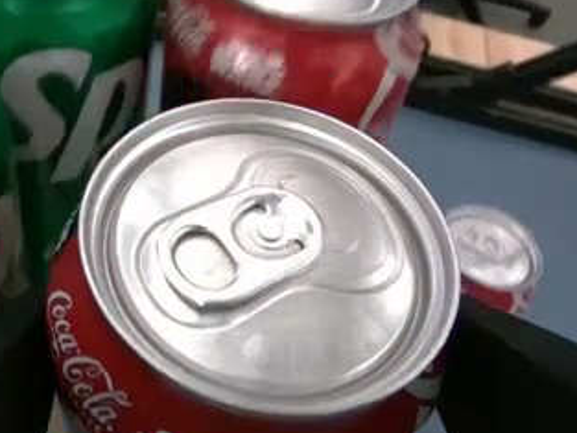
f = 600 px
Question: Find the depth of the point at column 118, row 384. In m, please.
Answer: 0.079m

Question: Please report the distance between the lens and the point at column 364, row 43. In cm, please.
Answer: 13.6cm

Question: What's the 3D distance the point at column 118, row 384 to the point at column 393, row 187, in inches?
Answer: 2.1in

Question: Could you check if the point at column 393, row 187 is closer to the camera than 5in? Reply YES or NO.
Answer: YES

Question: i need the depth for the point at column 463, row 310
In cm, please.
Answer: 9.8cm

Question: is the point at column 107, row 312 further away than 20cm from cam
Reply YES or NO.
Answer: NO

